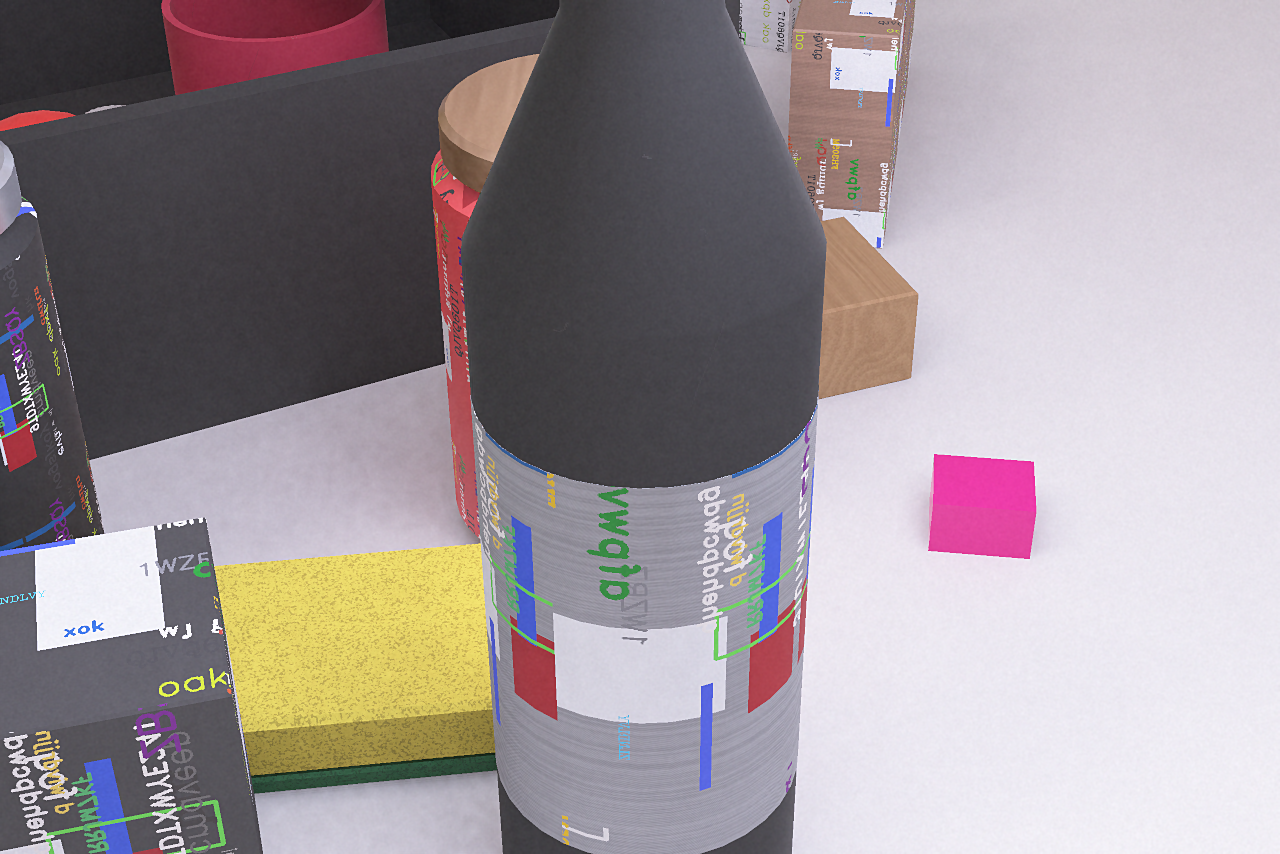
The direct distance between the box located at (849,105) and point (361,368) works out to 21.2 centimetres.
Along the camera's viewing axis, the box located at (849,105) is 73.0 centimetres out.
Between the block located at (982,506) and point (655,565), the nearer to the camera turns out to be point (655,565).
In terms of distance to the camera, between point (201,52) and point (712,759) the larger belongs to point (201,52).
For point (117,848) versus point (697,140), closer to the camera is point (697,140).
The real-world distance between point (655,565) and the block located at (982,506) is approximately 22.2 centimetres.
The estimated depth of point (558,34) from the camera is 36.4 centimetres.
The depth at point (361,368) is 68.2 centimetres.
